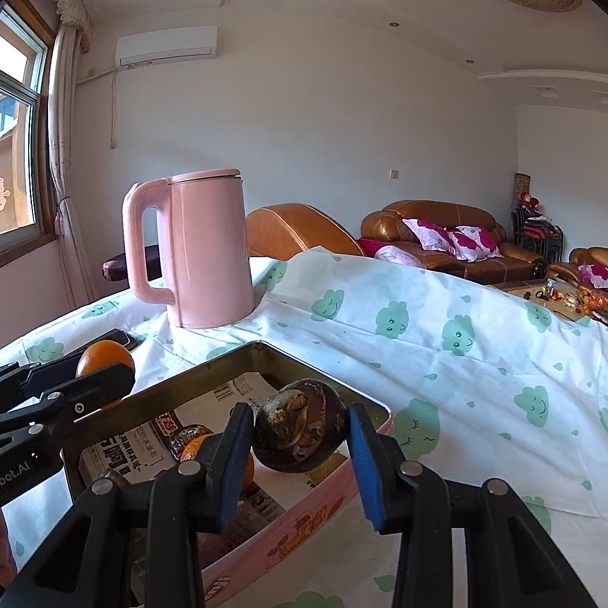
- The brown passion fruit width?
- 4.1 cm
- The brown passion fruit is how far from the camera?
- 10.5 cm
